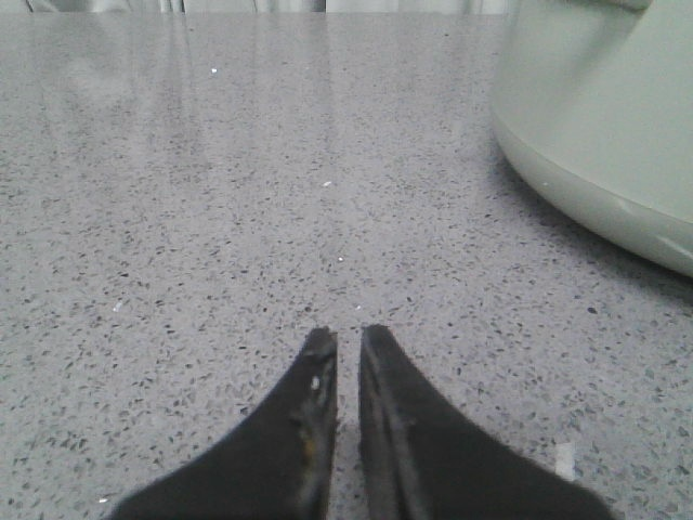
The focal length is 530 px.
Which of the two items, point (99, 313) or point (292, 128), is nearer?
point (99, 313)

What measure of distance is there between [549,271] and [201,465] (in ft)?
0.60

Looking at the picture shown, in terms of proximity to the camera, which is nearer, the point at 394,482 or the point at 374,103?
the point at 394,482

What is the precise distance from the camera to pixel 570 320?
19.3 cm

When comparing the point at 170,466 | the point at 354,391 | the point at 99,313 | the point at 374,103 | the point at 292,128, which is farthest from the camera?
the point at 374,103

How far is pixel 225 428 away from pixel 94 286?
87 millimetres

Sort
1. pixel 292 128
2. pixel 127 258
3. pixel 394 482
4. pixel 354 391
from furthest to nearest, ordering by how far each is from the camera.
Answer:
pixel 292 128 → pixel 127 258 → pixel 354 391 → pixel 394 482

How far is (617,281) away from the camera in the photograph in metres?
0.21

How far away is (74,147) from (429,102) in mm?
227

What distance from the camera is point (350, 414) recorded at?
0.521 feet

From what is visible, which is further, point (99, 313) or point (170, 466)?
point (99, 313)

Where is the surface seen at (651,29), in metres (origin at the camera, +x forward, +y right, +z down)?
(0.165, 0.093, -0.064)

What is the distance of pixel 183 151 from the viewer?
11.88 inches

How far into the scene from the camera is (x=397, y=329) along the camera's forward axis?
0.19 metres

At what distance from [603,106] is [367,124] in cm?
17.6

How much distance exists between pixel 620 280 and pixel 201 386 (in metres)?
0.16

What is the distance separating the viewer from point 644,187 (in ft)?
0.59

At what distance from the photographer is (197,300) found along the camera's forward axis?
0.20 metres

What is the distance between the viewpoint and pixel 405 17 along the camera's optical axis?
0.58m

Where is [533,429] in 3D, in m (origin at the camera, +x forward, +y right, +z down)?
(0.156, 0.054, 0.055)

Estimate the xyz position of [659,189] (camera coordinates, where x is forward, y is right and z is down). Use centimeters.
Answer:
(17.7, 10.2, -1.6)

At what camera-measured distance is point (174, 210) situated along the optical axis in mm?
250

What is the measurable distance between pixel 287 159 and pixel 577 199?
6.08 inches
